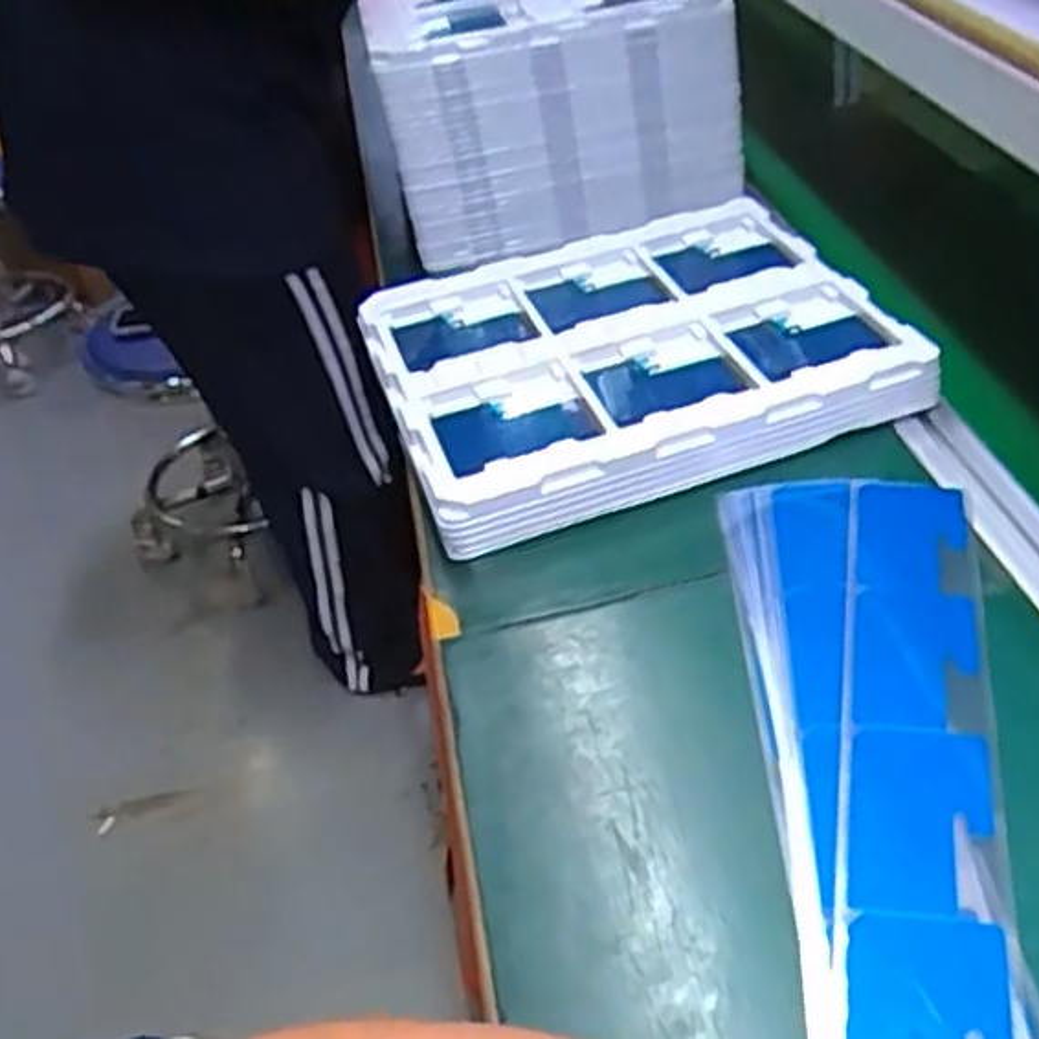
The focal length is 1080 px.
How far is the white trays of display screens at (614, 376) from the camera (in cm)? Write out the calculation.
Edge pixels: (430, 511), (940, 350)
Real span ≈ 36.4 cm
Apparent span = √((940 - 430)² + (511 - 350)²) = 535 px
Depth = focal length · real span / apparent span = 1080 · 36.4 / 535 = 73.5 cm
